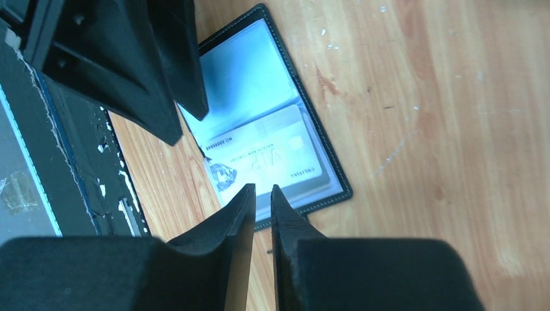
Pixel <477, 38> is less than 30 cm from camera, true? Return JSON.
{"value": true}

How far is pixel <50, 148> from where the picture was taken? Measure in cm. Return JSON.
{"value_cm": 29.2}

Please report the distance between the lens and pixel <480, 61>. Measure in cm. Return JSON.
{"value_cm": 17.3}

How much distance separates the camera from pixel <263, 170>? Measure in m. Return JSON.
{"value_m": 0.212}

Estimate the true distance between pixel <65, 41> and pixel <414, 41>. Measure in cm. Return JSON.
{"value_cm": 20.1}

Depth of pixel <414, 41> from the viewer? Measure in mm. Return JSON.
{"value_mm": 181}

